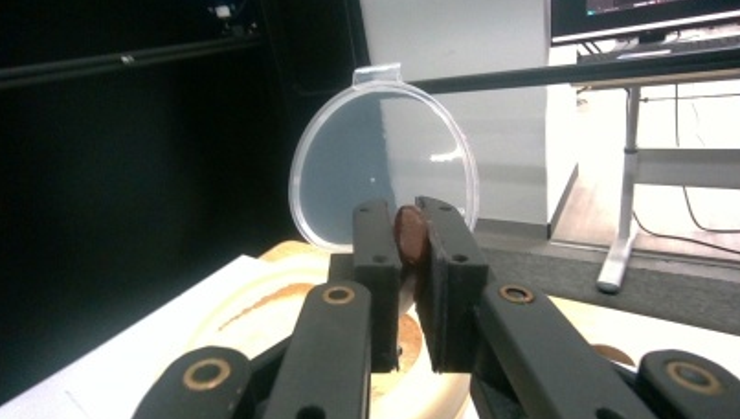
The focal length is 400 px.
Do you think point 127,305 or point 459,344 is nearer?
point 459,344

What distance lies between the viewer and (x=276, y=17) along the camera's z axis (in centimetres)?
142.0

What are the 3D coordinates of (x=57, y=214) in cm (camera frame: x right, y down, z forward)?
(-80.9, 1.2, 101.9)

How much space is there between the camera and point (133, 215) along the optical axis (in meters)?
1.172

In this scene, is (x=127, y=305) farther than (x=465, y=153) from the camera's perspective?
Yes

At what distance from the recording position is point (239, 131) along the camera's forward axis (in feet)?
4.683

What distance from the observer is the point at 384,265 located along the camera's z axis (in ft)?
0.262

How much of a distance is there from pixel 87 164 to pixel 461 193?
1.153m

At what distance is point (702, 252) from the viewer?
1.602 metres

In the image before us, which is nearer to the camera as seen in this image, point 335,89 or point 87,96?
point 87,96

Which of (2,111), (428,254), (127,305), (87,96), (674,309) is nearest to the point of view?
(428,254)

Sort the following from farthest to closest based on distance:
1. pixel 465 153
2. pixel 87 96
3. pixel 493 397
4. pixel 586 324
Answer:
pixel 87 96 → pixel 586 324 → pixel 465 153 → pixel 493 397

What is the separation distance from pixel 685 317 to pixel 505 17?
4.009 feet

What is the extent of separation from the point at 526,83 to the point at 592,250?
101.5 centimetres

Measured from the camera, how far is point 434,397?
0.629 feet

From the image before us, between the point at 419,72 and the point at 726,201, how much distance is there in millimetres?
1520

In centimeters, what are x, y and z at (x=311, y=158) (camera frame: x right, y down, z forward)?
(-4.9, -4.2, 33.1)

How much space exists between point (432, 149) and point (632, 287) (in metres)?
1.581

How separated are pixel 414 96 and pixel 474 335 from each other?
214mm

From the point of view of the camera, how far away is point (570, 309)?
464 mm

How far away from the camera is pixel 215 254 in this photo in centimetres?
140.5

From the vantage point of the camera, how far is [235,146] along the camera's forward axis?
56.00 inches

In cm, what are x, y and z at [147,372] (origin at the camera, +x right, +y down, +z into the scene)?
(-26.2, 19.2, 46.5)
